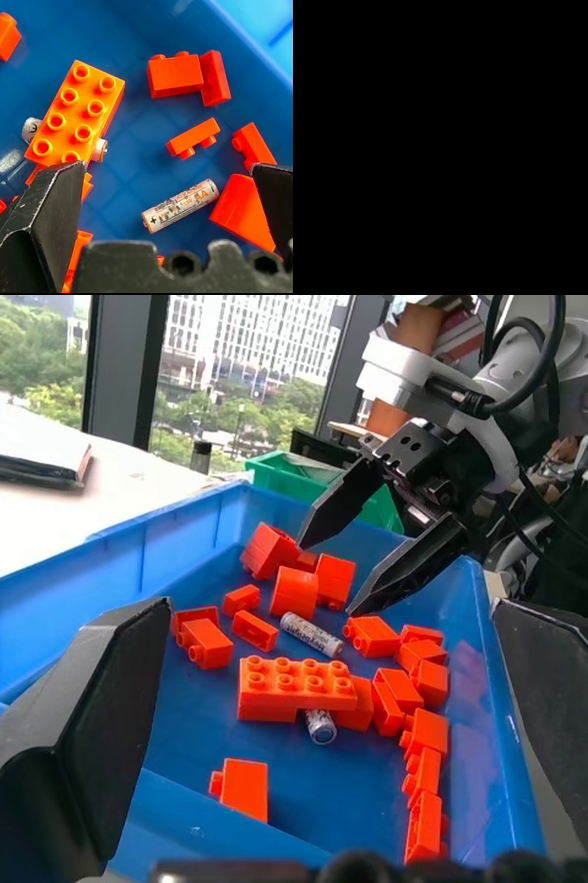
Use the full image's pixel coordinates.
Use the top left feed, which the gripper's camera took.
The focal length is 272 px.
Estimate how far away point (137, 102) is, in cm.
16.8
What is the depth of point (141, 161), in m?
0.166
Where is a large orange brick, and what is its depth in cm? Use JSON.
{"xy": [75, 113], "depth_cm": 14.3}
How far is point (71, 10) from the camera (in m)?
0.170
